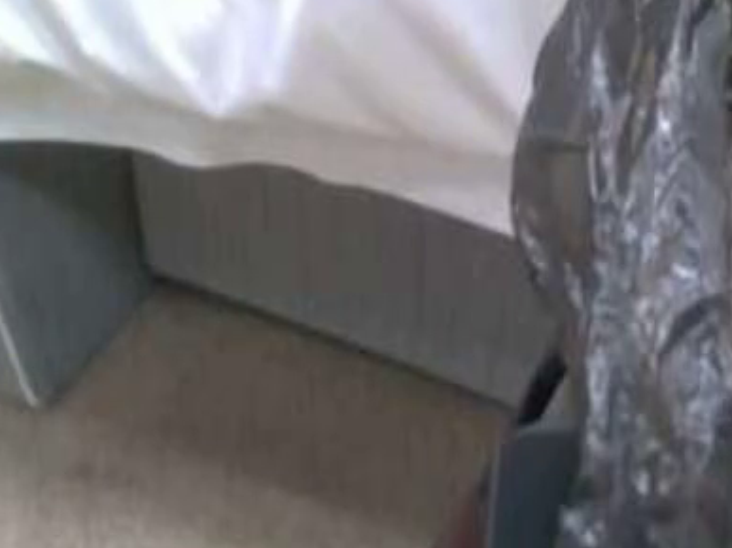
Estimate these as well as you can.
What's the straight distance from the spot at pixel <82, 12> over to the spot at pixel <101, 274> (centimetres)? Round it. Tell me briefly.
I'd say 32 centimeters.
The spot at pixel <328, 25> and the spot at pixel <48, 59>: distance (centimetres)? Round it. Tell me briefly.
I'd say 17 centimeters.
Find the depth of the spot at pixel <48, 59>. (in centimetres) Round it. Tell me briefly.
About 51 centimeters.
